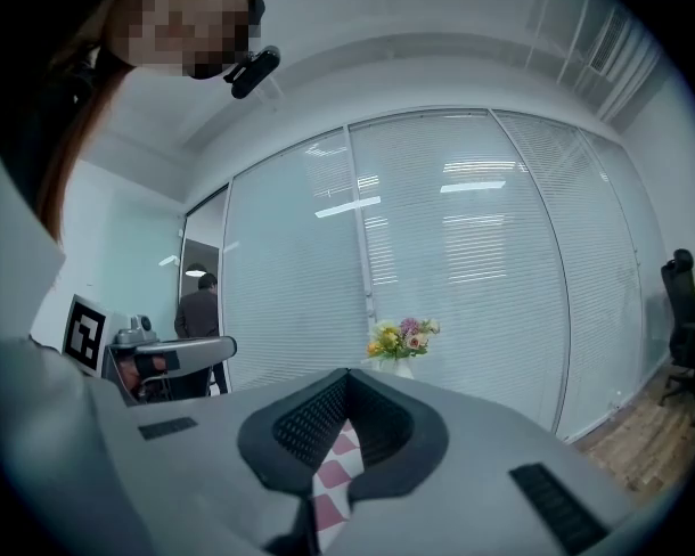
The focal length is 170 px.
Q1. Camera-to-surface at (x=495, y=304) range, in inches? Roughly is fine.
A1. About 25 inches.

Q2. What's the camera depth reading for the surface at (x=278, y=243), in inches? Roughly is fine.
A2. Around 40 inches.

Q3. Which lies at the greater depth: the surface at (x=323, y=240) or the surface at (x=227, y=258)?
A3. That would be the surface at (x=227, y=258).

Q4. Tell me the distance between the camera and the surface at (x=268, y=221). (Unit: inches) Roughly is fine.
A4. The camera is 42 inches from the surface at (x=268, y=221).

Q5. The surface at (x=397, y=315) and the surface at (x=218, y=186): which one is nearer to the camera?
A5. The surface at (x=397, y=315) is closer to the camera.

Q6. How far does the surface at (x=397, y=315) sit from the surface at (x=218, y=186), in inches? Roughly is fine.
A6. roughly 75 inches

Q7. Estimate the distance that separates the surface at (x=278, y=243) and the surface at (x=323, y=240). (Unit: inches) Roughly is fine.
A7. Estimated: 12 inches.

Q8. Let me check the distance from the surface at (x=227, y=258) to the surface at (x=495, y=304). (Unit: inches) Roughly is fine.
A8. Somewhere around 66 inches.

